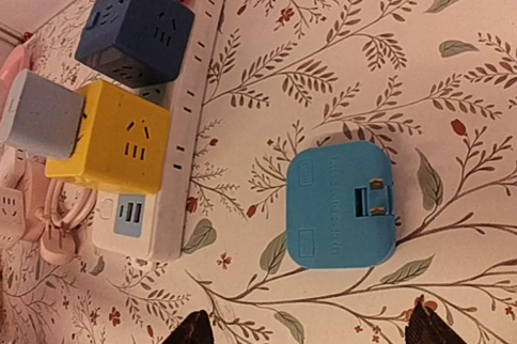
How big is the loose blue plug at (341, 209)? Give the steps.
Real size ~ 6.3 cm
Endpoints: (341, 144), (341, 268)
Size in pixels = 268 - 144 = 124 px
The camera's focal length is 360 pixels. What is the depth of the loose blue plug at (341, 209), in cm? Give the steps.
Distance from the camera = focal length * real size / size in pixels = 360 * 6.3 / 124 = 18.3 cm
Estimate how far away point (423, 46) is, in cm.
20.3
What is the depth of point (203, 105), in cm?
26.9
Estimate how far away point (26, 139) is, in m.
0.15
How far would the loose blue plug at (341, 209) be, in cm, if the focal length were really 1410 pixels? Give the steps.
Distance from the camera = focal length * real size / size in pixels = 1410 * 6.3 / 124 = 71.6 cm
